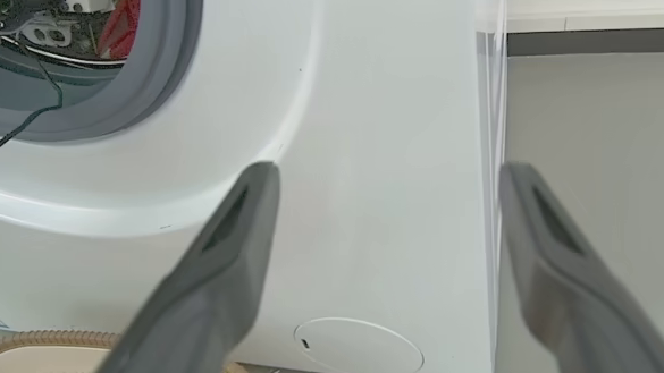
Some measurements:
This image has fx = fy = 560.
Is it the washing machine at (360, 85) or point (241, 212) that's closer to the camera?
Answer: Point (241, 212).
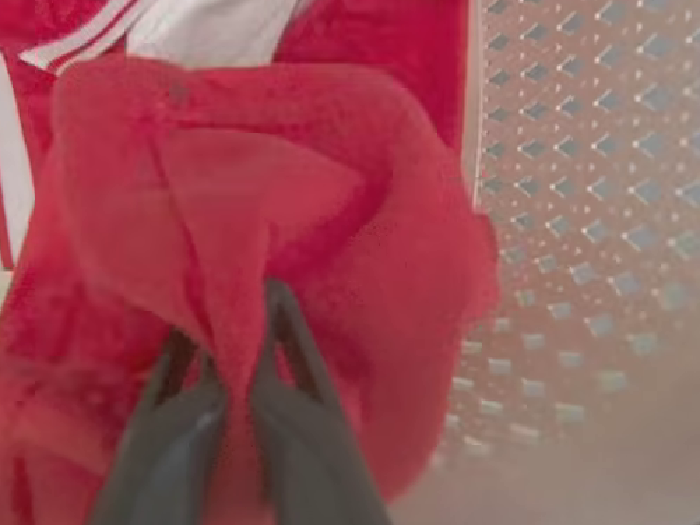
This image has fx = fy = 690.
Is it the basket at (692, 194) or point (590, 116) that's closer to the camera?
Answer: The basket at (692, 194).
